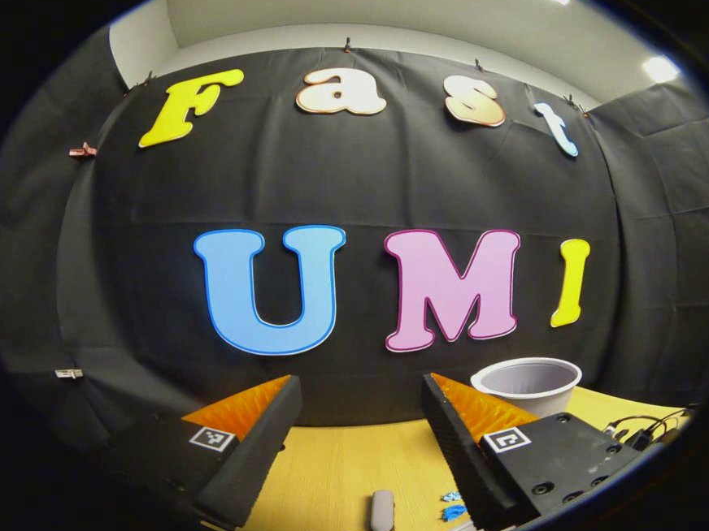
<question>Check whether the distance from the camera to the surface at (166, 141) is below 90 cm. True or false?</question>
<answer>True</answer>
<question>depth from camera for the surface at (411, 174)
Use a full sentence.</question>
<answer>The surface at (411, 174) has a depth from the camera of 51.7 cm.</answer>
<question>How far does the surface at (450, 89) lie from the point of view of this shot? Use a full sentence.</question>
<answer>The camera sees the surface at (450, 89) at a depth of 52.6 cm.</answer>
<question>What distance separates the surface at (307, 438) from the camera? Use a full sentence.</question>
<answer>Measured from the camera, the surface at (307, 438) is 46.8 cm away.</answer>
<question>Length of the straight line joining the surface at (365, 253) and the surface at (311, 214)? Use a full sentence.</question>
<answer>The distance of the surface at (365, 253) from the surface at (311, 214) is about 13.9 cm.</answer>
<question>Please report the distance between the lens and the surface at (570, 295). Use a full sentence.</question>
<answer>The camera is separated from the surface at (570, 295) by 55.8 cm.</answer>
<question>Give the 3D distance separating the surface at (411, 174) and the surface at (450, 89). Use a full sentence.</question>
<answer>The distance separating the surface at (411, 174) and the surface at (450, 89) is roughly 36.0 cm.</answer>
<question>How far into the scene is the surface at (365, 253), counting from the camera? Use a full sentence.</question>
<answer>The surface at (365, 253) appears at a camera distance of 51.4 cm.</answer>
